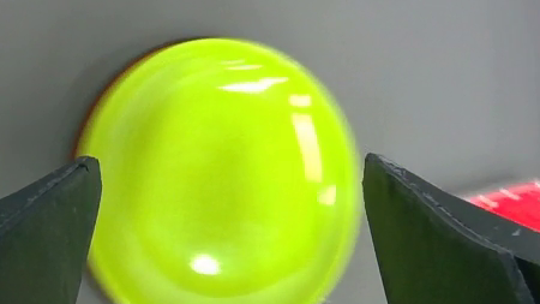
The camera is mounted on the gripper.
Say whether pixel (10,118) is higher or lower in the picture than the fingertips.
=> Higher
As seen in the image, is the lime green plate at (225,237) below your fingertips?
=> Yes
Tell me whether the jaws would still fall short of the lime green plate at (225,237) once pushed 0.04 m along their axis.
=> No
